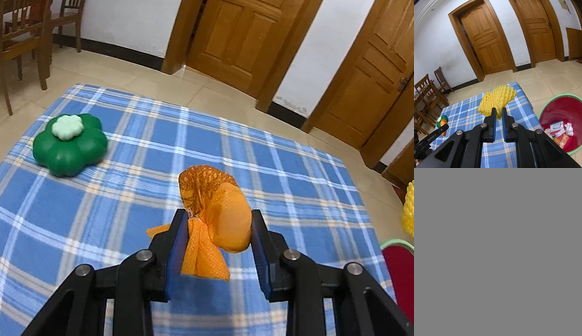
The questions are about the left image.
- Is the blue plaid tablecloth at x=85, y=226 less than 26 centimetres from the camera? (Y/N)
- Y
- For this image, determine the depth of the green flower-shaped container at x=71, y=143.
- 19 centimetres
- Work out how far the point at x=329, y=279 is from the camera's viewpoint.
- 6 centimetres
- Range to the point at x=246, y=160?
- 30 centimetres
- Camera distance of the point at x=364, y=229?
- 27 centimetres
